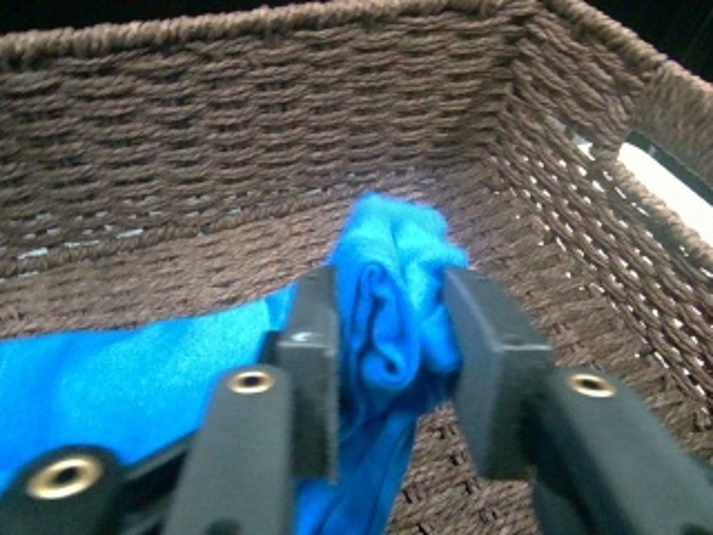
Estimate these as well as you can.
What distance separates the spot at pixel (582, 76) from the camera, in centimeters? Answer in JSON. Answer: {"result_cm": 24.1}
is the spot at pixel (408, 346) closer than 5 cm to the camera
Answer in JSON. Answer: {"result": false}
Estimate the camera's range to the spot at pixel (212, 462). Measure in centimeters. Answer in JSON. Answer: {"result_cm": 5.4}
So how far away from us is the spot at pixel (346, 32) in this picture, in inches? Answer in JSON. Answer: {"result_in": 8.8}
